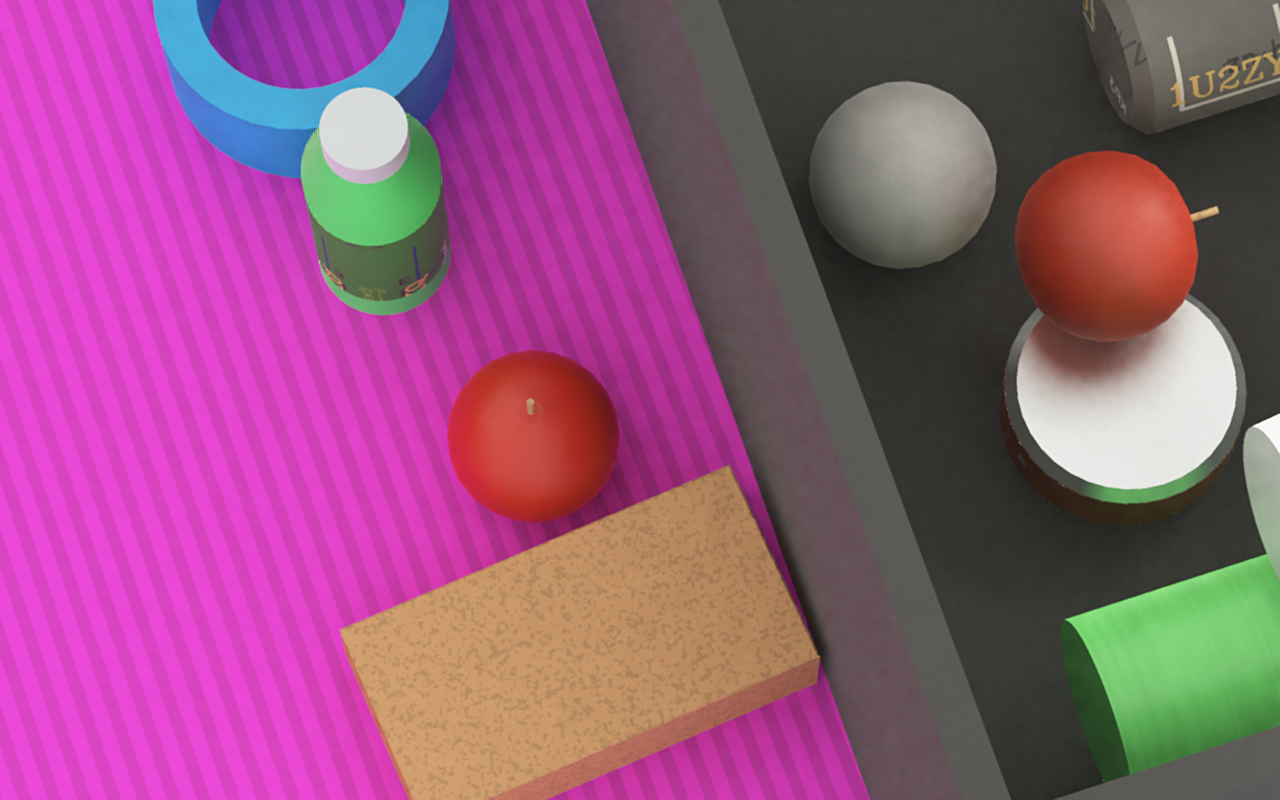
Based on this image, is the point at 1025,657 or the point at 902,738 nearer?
the point at 902,738

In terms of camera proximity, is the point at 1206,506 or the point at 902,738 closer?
the point at 902,738

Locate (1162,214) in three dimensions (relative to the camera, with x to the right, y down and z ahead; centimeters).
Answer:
(17.8, -6.3, 152.3)

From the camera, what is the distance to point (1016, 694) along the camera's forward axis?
1.569 meters

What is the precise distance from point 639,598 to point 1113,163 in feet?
0.727

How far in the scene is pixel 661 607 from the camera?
1.545 m

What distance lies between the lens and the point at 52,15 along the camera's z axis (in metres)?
1.657

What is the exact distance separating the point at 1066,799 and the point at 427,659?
288 mm

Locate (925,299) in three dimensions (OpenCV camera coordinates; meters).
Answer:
(0.103, -0.036, 1.616)

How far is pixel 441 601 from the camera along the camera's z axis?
60.86 inches

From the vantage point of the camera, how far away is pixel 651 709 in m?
1.533

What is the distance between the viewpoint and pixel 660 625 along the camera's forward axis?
1.543m

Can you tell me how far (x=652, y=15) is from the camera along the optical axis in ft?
4.850

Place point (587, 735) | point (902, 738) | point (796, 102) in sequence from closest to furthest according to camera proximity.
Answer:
point (902, 738) < point (587, 735) < point (796, 102)

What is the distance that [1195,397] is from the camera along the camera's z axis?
5.140ft

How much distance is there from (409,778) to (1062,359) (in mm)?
273

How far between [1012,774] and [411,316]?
0.273 meters
